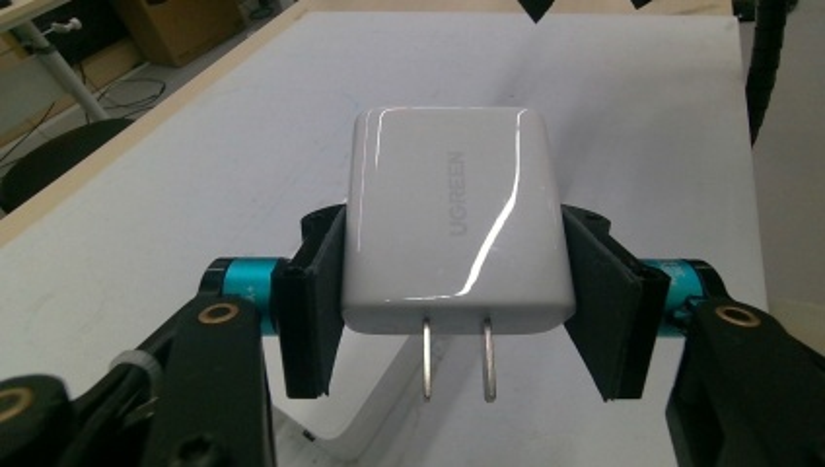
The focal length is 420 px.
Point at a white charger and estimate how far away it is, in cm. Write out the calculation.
Location: (456, 267)
Edge pixels: (345, 253), (565, 253)
Size in the image = 565 - 345 = 220 px
Actual size: about 4.2 cm
Distance from the camera = focal length * actual size / size in the image = 420 * 4.2 / 220 = 8.0 cm
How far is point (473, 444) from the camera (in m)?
0.184
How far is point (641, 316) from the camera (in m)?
0.065
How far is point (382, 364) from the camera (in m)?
0.184
